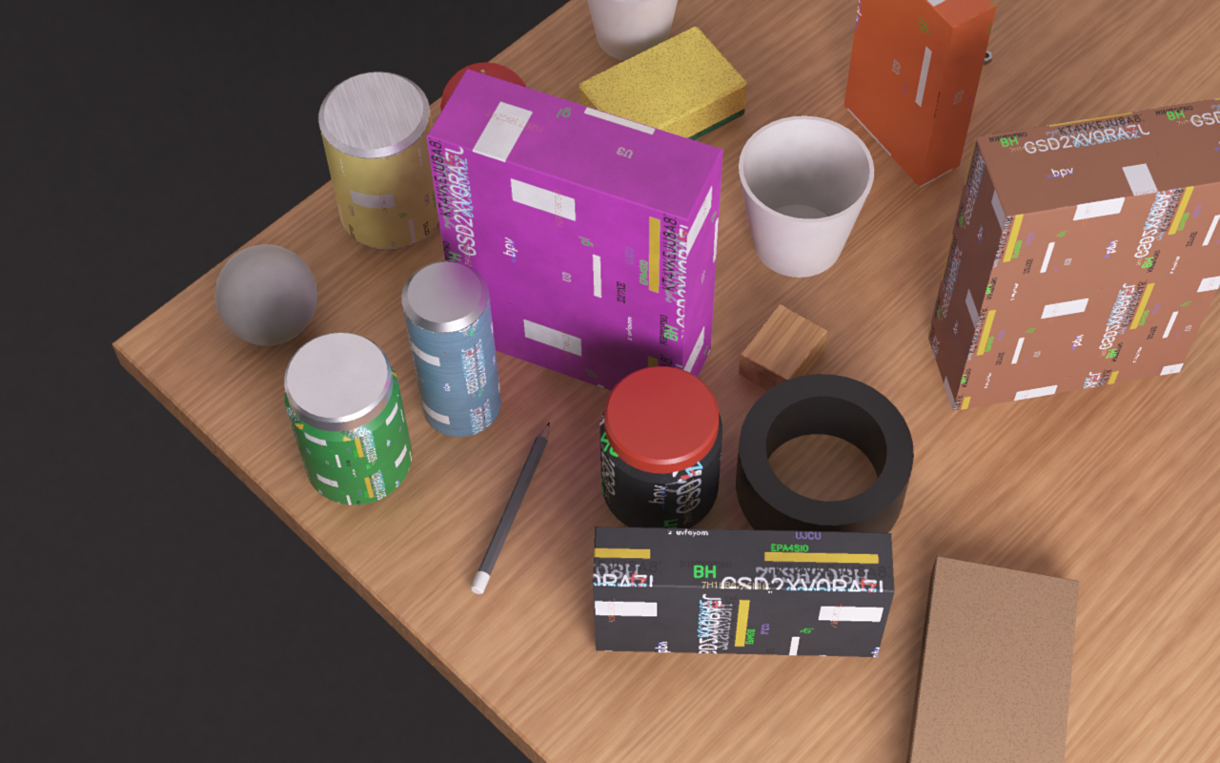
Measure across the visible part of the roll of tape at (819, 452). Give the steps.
Real size ≈ 10.9 cm
Edges: (739, 451), (913, 454)
Size in pixels = √((913 − 739)² + (454 − 451)²) = 174 px
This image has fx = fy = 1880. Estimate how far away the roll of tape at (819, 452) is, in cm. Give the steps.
Depth = focal length × real size ÷ size in pixels = 1880 × 10.9 ÷ 174 = 117.8 cm
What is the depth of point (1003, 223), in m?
1.075
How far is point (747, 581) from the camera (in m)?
1.081
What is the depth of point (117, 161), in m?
2.320
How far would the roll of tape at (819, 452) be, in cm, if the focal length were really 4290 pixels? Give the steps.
Depth = focal length × real size ÷ size in pixels = 4290 × 10.9 ÷ 174 = 268.7 cm
